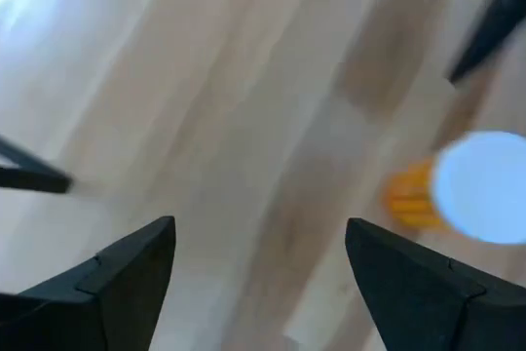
Query: Is the gripper more to the left than the white cap is? Return JSON.
Result: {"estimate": true}
Query: How far should the end effector advance along its axis to be level with the white cap (inches)? Return JSON.
Result: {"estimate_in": 0.7}
Query: In the robot's wrist image, does the tool tip move up or down to aim at the white cap? Return JSON.
Result: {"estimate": "up"}
